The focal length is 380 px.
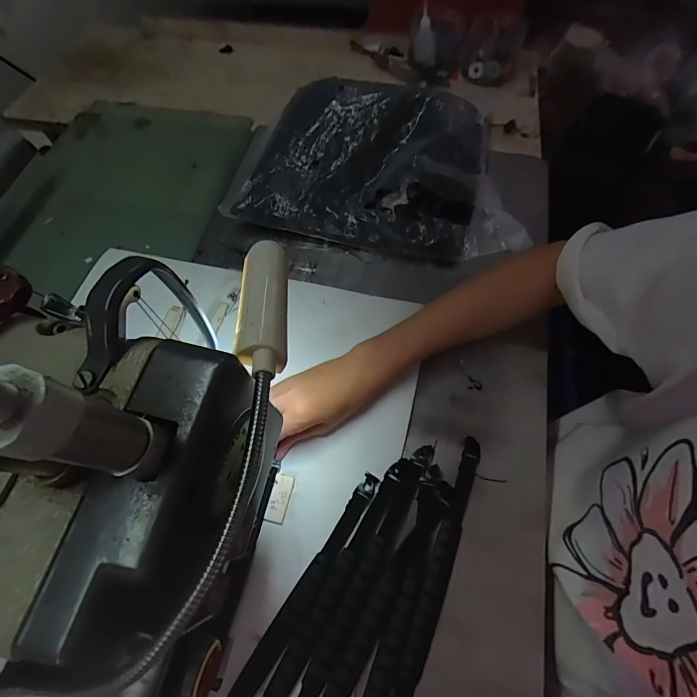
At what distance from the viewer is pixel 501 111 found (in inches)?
22.02

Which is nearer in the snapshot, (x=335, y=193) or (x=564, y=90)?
(x=335, y=193)

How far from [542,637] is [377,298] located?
0.352 metres

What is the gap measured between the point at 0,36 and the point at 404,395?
1197 mm

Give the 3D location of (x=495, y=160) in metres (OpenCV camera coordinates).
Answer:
(0.188, -0.241, 0.482)

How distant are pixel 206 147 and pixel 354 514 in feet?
1.631

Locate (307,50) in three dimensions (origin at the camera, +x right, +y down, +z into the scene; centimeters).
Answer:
(-6.6, -48.4, 61.0)

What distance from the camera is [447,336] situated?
35.9 cm

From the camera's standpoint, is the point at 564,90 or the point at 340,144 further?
the point at 564,90

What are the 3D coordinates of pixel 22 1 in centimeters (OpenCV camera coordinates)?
(-71.9, -76.5, 82.8)

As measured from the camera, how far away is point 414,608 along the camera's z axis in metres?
0.294

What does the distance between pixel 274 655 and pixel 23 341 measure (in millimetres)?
284

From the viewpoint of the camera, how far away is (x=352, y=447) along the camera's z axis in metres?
0.350

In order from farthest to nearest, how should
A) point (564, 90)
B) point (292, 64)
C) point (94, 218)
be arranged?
point (564, 90) → point (292, 64) → point (94, 218)

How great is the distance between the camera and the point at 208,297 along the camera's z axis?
0.420m

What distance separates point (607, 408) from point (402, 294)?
28.6 centimetres

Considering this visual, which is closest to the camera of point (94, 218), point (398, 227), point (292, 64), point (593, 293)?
point (593, 293)

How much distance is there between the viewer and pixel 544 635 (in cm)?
33.9

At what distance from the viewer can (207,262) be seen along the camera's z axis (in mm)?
445

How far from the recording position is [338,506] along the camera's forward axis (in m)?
0.329

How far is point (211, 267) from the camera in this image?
440 mm

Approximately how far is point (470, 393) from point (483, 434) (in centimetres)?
4.1

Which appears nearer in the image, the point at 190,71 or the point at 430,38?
the point at 430,38
